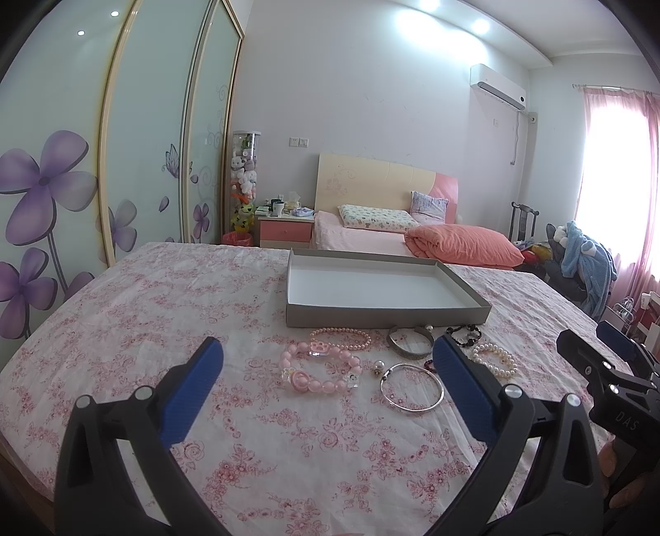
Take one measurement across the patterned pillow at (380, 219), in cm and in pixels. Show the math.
Actual size ≈ 65.8 cm
Endpoints: (340, 215), (417, 223)
Size in the image = √((417 − 340)² + (223 − 215)²) = 77 px
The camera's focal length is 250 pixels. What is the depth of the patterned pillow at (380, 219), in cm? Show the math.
Depth = focal length × actual size ÷ size in the image = 250 × 65.8 ÷ 77 = 213.6 cm
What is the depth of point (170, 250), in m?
0.50
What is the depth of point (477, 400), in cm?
6.6
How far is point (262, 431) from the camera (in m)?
0.18
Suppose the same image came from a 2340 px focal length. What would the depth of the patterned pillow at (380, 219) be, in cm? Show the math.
Depth = focal length × actual size ÷ size in the image = 2340 × 65.8 ÷ 77 = 1999.6 cm
